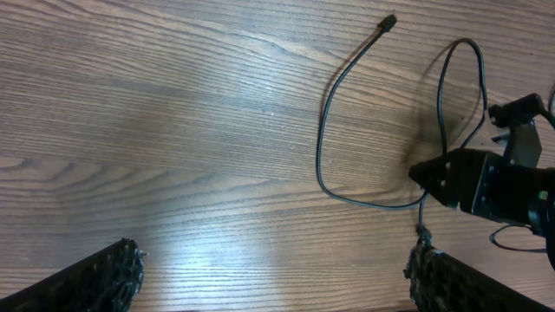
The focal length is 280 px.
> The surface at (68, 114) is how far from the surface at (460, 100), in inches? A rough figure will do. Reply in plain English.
Taking depth into account, the surface at (460, 100) and the surface at (68, 114) are 19 inches apart.
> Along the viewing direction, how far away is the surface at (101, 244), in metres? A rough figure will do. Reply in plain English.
In this image, the depth of the surface at (101, 244) is roughly 0.31 metres.
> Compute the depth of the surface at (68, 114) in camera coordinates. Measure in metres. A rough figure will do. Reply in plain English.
The camera sees the surface at (68, 114) at a depth of 0.28 metres.
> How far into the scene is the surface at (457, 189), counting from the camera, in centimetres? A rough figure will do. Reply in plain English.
The surface at (457, 189) has a depth from the camera of 29 centimetres.
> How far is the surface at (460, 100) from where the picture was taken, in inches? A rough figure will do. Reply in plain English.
In camera coordinates, the surface at (460, 100) has a depth of 16 inches.
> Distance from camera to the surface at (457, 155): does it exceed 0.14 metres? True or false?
True
